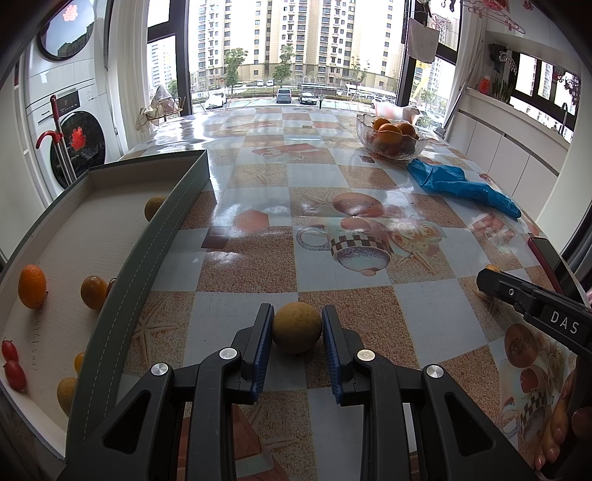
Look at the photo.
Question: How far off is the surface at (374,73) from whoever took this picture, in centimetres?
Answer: approximately 211.1 cm

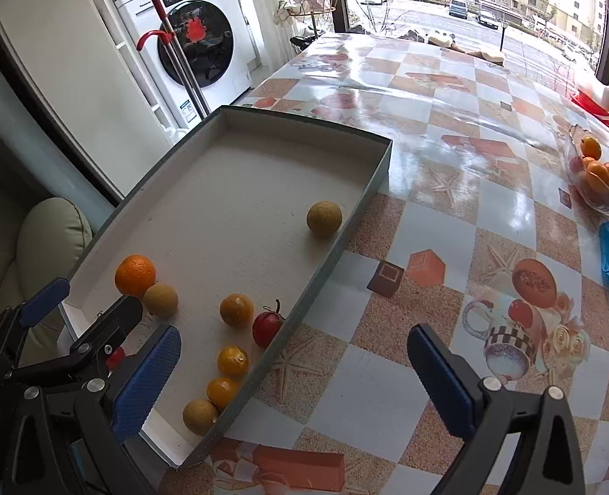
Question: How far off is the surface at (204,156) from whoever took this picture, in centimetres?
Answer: approximately 28.9 cm

